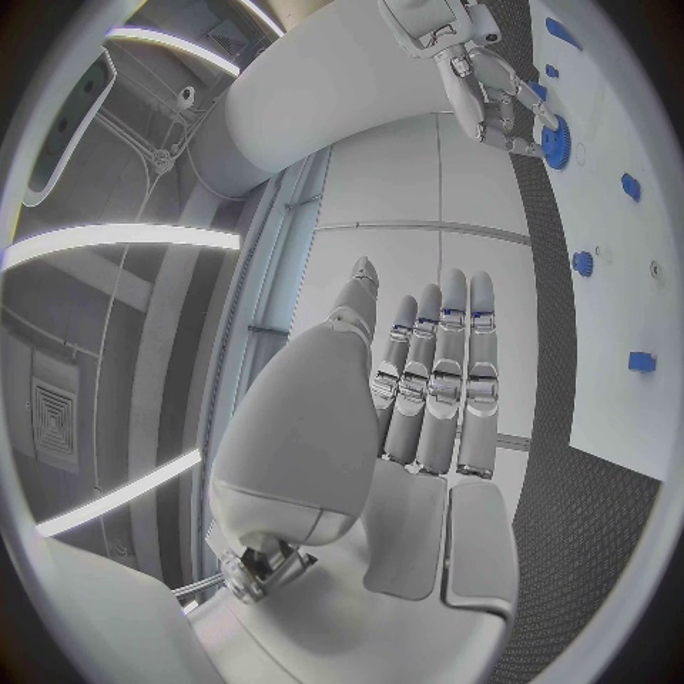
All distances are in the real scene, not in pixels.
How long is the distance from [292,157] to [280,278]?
93.1 centimetres

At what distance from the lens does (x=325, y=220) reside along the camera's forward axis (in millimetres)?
1272

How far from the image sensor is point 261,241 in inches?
60.37

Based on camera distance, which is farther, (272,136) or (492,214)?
(272,136)

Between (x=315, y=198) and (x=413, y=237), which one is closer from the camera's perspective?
(x=413, y=237)

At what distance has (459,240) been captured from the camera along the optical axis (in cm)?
80.9

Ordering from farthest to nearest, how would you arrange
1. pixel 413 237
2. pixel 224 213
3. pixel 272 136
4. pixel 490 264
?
pixel 224 213
pixel 272 136
pixel 413 237
pixel 490 264

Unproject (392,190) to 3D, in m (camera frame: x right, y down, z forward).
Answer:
(0.308, -0.762, 1.042)

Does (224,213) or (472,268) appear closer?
(472,268)

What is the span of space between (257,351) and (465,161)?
6.197 feet

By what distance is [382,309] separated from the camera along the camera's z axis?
0.94 m

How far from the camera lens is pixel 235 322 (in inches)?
57.98

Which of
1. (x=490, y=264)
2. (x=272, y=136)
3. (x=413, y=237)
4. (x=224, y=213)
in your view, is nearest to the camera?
(x=490, y=264)

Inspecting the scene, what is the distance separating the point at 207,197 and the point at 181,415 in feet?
5.45

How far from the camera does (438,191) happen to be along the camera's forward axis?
894mm

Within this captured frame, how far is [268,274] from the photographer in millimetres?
1651

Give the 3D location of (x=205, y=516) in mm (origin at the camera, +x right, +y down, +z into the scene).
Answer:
(-1369, 1390, 1351)

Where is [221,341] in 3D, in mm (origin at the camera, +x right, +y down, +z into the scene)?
(-997, -12, 1410)

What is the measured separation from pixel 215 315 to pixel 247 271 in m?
0.40

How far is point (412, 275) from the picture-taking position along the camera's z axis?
89.7cm

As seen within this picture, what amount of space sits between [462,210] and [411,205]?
0.29m

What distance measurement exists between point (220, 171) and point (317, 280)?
133.1cm

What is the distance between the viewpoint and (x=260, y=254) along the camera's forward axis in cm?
154.7
